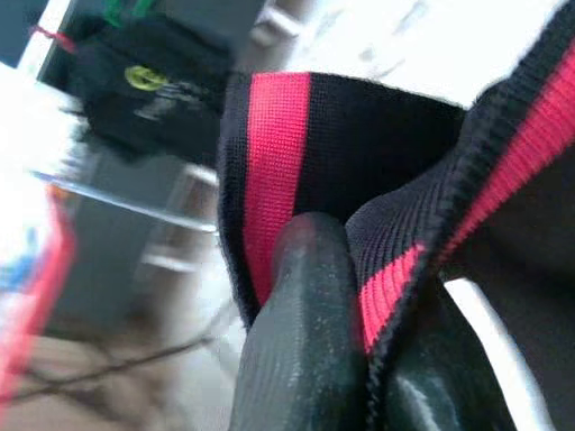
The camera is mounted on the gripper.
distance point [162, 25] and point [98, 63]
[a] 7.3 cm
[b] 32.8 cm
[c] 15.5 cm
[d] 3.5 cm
c
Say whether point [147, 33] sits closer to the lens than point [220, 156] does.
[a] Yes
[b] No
b
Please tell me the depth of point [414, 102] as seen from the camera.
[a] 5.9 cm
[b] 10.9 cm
b
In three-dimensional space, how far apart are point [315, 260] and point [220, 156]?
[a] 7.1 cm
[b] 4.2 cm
b
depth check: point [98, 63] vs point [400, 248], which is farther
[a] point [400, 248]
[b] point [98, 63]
b
